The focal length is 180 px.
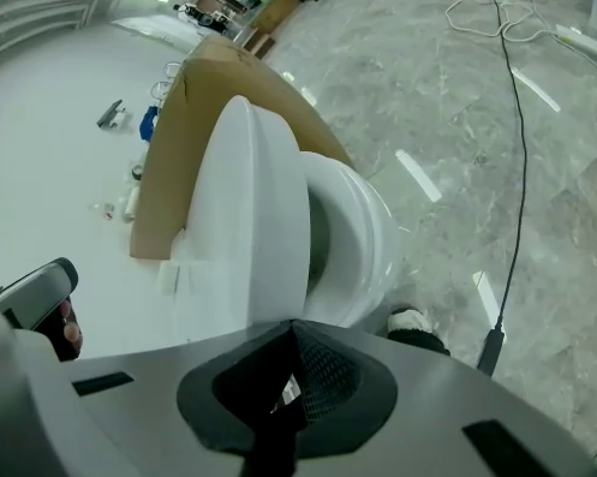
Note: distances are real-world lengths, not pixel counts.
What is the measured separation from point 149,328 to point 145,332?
0.02 metres

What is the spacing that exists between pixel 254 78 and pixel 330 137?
0.33 m

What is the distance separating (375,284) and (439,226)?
0.45m

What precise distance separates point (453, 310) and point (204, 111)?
0.80 meters

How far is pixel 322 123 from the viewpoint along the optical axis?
602mm

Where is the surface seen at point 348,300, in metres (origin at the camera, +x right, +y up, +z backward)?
(0.058, -0.072, -0.200)

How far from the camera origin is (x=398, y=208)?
0.57 m

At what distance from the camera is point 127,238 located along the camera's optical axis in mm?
646

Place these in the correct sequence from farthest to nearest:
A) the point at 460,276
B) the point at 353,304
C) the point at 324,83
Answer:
the point at 324,83 → the point at 460,276 → the point at 353,304

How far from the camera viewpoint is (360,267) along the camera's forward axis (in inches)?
7.68

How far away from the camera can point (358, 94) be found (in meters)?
0.70

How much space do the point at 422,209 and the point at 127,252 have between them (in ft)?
3.85

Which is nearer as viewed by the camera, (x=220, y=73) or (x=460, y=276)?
(x=220, y=73)

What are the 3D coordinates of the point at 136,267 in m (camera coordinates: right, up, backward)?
(-0.711, -0.131, -0.630)

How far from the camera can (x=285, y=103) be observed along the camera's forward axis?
37.6cm

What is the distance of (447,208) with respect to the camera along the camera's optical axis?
1.530ft

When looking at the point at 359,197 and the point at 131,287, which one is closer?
the point at 359,197

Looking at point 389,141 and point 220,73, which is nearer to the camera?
point 220,73

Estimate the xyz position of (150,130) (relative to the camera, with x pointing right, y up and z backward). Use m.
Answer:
(-0.452, 0.331, -0.407)

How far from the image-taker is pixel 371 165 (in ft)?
2.12

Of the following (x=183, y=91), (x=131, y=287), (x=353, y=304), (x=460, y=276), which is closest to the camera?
(x=353, y=304)

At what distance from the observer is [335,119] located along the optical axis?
782mm

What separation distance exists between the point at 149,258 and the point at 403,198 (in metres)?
1.05
